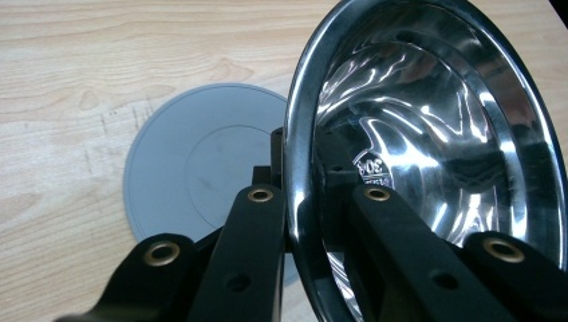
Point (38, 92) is 0.0 in above the table.
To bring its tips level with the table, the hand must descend 4.6 in.
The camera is 8.3 in above the table.
